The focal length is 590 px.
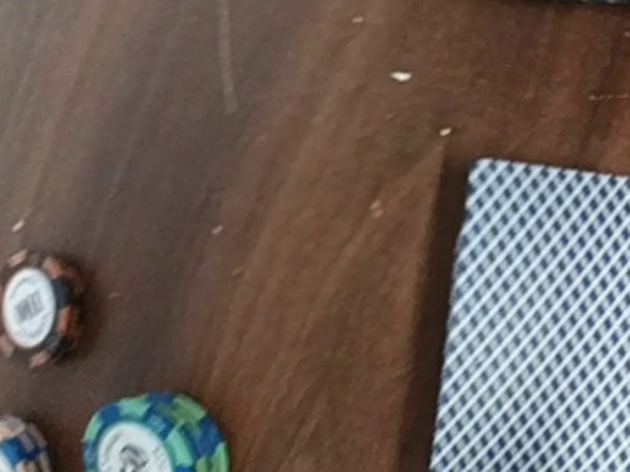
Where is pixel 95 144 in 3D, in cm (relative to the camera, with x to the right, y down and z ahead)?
(-7.9, -3.2, 20.1)

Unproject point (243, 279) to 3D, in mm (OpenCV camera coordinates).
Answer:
(-21, 13, 175)

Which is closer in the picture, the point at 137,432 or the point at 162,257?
the point at 137,432

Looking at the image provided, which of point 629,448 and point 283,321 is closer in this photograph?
point 629,448

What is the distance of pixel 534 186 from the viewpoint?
0.133m

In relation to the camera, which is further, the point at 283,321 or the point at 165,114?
the point at 165,114

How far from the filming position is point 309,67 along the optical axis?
0.575 ft

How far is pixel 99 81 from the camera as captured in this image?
20.4cm

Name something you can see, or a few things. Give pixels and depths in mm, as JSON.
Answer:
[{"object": "teal chip", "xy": [155, 457], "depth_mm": 156}]

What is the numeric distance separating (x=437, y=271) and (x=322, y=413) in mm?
52

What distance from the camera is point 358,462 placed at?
158mm

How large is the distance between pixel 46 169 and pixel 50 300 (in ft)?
0.170

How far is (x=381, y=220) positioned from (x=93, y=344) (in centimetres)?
10.7

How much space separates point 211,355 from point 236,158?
60mm

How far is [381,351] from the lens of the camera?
0.522 feet

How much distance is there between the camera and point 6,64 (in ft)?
0.738

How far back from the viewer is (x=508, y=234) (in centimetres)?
13.4

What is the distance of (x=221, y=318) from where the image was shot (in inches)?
6.94
